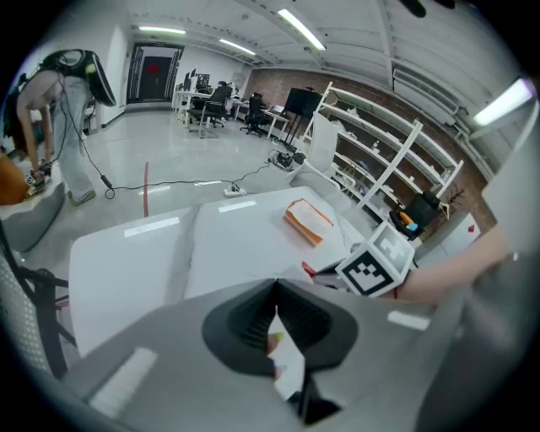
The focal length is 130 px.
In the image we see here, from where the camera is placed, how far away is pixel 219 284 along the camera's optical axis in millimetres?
228

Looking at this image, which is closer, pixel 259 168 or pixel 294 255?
pixel 294 255

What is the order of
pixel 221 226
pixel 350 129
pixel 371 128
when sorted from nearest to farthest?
1. pixel 221 226
2. pixel 371 128
3. pixel 350 129

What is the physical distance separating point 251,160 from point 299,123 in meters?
2.398

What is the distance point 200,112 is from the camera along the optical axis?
5.132ft

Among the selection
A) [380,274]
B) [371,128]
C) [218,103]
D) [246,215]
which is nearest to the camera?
[380,274]

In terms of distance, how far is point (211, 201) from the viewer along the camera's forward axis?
959mm

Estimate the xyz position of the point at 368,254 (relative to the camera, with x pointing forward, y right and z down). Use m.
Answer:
(0.127, 0.110, 0.045)

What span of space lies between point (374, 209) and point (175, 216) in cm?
295.7

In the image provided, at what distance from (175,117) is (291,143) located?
134.10 inches

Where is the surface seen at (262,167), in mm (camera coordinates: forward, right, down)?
(1792, -166, -721)

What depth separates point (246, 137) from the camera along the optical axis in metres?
2.817

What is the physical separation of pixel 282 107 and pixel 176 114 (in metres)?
3.290

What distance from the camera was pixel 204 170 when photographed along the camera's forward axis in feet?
4.025

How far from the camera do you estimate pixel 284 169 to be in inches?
79.67

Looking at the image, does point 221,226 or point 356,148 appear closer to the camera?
point 221,226

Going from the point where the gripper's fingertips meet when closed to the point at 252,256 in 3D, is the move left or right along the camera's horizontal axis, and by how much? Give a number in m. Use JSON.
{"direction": "left", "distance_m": 0.061}

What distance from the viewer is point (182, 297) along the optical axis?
18.1 cm

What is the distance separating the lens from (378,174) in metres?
2.230

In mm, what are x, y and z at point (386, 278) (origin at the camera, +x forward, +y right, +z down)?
(108, 128, 70)

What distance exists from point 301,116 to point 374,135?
1930 mm

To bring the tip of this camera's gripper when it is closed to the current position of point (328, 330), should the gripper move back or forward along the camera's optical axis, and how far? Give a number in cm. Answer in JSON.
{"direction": "back", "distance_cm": 5.3}

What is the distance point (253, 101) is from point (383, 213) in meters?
4.119

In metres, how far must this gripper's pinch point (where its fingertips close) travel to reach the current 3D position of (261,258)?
0.208

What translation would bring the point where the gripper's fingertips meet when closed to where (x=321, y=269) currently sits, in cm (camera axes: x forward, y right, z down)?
(16.5, 10.3, 7.1)

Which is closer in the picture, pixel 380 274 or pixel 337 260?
pixel 380 274

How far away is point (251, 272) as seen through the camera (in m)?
0.274
